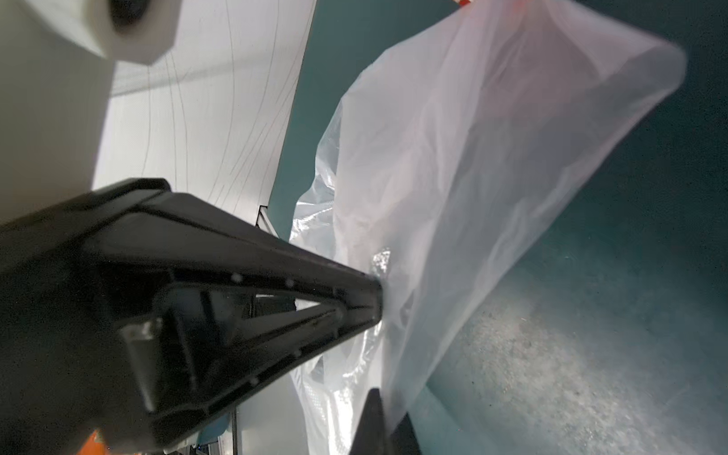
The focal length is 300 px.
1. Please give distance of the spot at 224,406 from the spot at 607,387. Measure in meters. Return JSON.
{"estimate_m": 0.189}
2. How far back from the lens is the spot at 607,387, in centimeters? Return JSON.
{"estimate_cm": 15.6}
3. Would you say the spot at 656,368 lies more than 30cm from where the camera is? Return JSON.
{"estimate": false}
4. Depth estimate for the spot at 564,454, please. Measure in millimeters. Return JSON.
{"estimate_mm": 168}
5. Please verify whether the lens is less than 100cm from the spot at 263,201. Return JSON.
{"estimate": true}
